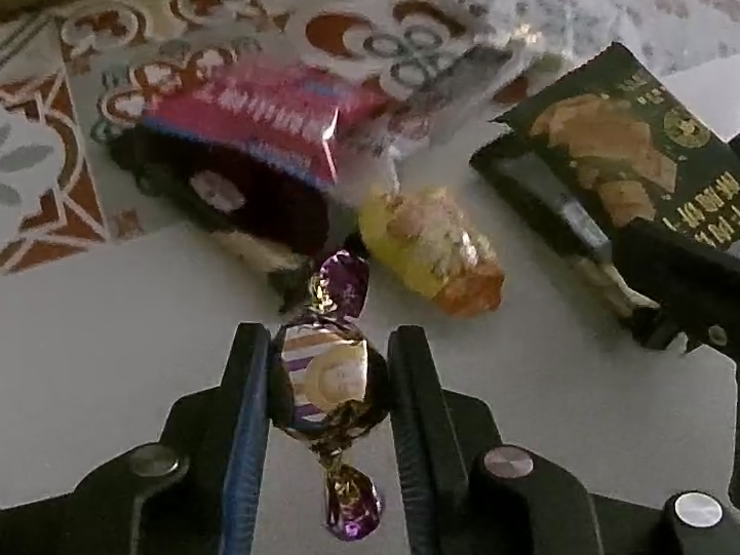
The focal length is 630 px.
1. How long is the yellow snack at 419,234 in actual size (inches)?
1.8 in
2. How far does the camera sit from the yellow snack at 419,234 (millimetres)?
171 mm
